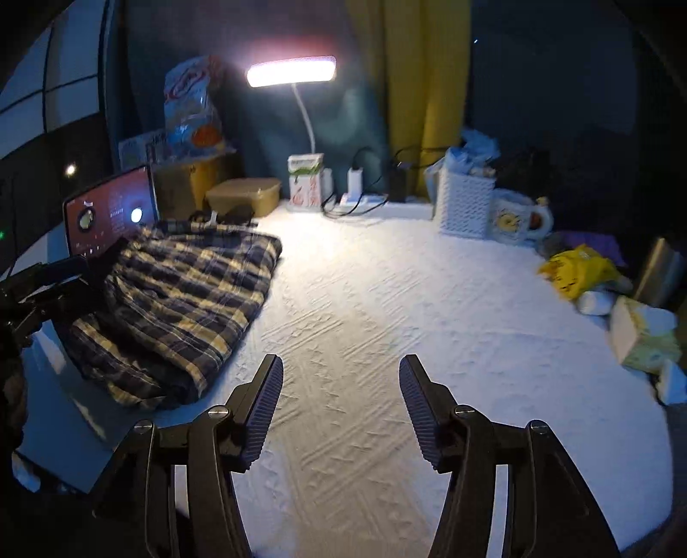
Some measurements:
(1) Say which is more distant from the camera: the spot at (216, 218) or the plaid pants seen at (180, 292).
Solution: spot at (216, 218)
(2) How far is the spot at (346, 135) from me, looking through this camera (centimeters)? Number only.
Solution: 44.6
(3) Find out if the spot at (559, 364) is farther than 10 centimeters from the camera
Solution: Yes.
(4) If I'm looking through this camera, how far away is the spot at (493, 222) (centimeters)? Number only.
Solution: 40.9
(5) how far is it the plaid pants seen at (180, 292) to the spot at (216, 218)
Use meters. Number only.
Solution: 0.254
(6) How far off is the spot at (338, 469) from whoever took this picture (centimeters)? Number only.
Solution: 16.1
